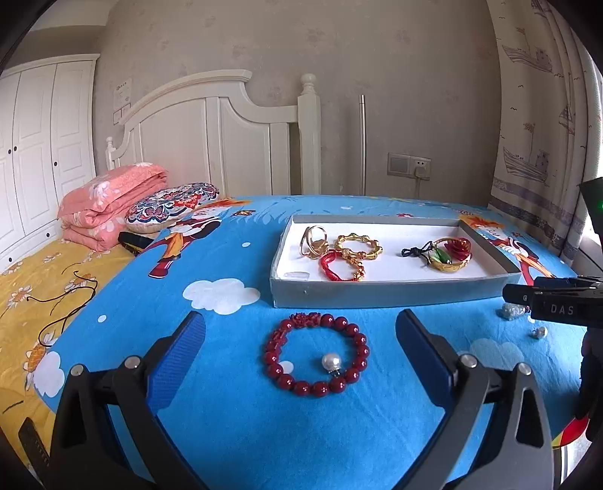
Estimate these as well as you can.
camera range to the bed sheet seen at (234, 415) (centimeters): 11.9
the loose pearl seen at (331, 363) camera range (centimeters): 14.9
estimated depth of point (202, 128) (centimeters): 92.3
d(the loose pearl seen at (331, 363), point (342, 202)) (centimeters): 42.1
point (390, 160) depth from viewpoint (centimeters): 81.1
